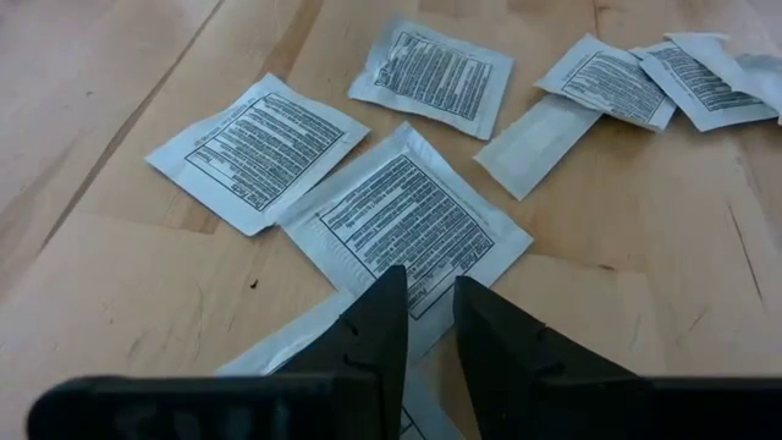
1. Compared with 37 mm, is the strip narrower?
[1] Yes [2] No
1
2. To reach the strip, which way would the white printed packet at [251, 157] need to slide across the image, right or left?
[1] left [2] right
2
